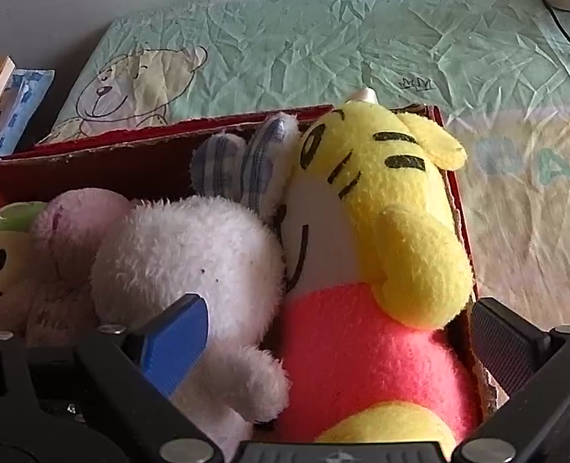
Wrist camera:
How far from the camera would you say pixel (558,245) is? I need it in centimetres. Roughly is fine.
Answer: ~32 cm
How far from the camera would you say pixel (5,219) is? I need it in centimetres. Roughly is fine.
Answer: ~27 cm
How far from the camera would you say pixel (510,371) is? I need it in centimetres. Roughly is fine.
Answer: ~11 cm
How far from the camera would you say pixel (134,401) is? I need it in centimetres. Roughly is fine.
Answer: ~7 cm
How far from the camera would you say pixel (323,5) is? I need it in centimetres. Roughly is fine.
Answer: ~56 cm
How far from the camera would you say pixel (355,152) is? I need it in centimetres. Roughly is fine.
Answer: ~19 cm
